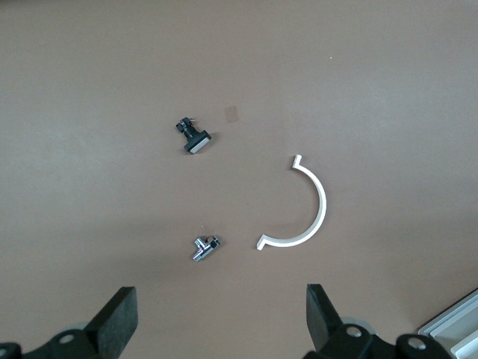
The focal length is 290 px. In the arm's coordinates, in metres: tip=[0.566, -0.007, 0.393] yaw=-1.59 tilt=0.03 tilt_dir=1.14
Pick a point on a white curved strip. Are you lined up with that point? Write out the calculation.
White curved strip: pixel (266, 239)
Spot straight below the gripper: (242, 199)
Error right in the image ≈ 0.044 m
Error up in the image ≈ -0.074 m
Image right, in the arm's axes = (cos(yaw), sin(yaw)) = (cos(-1.59), sin(-1.59)) = (-0.019, -1.000)
Image up, in the arm's axes = (-sin(yaw), cos(yaw)) = (1.000, -0.019)
Move = error right × image right + error up × image up = 0.044 × (-0.019, -1.000) + (-0.074) × (1.000, -0.019) = (-0.075, -0.043) m
New position = tip + move = (0.566, -0.007) + (-0.075, -0.043) = (0.491, -0.050) m
Distance to move = √((-0.075)² + (-0.043)²) = 0.086 m
Lined up (within 0.02 m)? 0.086 ≥ 0.02, so no
